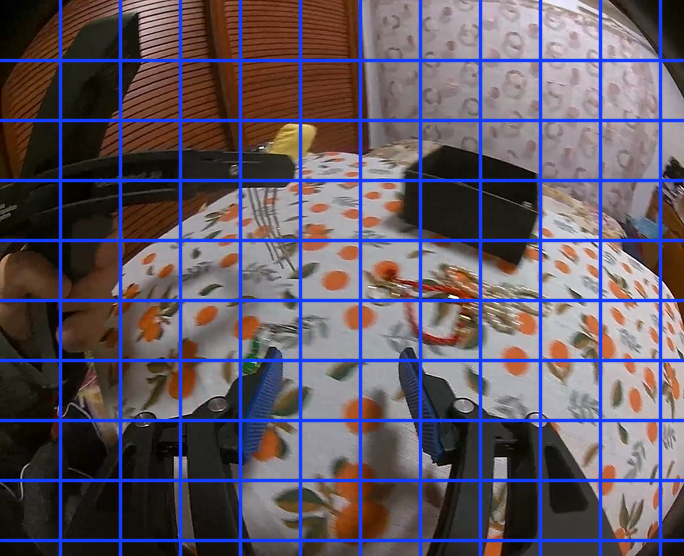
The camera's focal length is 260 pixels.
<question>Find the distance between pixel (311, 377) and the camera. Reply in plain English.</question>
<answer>Pixel (311, 377) lies at roughly 0.149 meters from the camera.</answer>
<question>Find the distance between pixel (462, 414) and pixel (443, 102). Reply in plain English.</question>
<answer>Going straight from pixel (462, 414) to pixel (443, 102) covers 2.206 meters.</answer>
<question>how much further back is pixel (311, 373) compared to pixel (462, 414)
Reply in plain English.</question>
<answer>Pixel (311, 373) is more remote from the camera than pixel (462, 414) by 0.081 meters.</answer>
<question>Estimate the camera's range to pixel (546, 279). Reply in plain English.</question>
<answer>Pixel (546, 279) appears at a camera distance of 0.184 meters.</answer>
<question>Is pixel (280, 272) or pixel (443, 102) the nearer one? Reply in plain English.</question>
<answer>Of pixel (280, 272) and pixel (443, 102), the shallower in depth is pixel (280, 272).</answer>
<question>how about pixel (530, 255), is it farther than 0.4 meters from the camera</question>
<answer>Nope.</answer>
